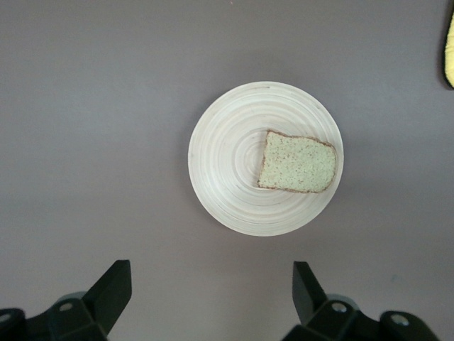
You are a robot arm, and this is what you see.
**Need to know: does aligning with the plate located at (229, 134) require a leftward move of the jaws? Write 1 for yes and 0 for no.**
0

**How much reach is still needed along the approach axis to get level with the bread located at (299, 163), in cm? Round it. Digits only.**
38

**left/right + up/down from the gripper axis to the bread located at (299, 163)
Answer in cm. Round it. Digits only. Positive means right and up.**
15, 5

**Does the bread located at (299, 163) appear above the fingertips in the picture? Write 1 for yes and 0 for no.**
1

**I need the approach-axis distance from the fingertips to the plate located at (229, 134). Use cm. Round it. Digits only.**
39

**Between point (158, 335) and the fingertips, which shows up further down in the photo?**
point (158, 335)

